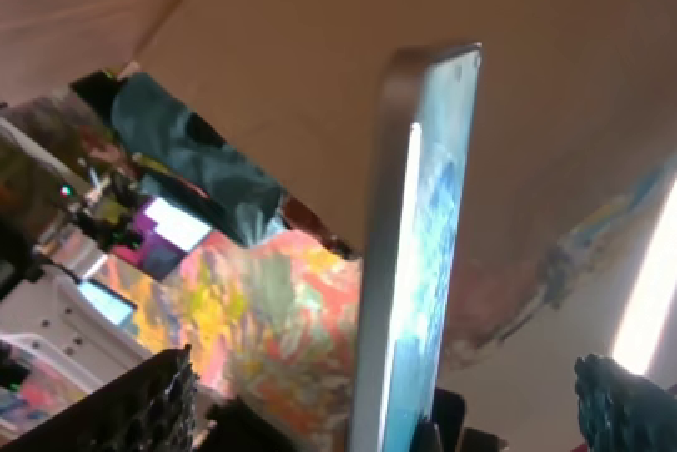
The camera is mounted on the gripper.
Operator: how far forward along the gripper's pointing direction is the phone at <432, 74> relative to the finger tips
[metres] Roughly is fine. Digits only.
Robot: 0.02
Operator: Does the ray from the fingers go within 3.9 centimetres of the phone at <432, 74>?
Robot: no
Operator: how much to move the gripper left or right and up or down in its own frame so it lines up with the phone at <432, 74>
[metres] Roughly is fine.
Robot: right 0.01, up 0.05
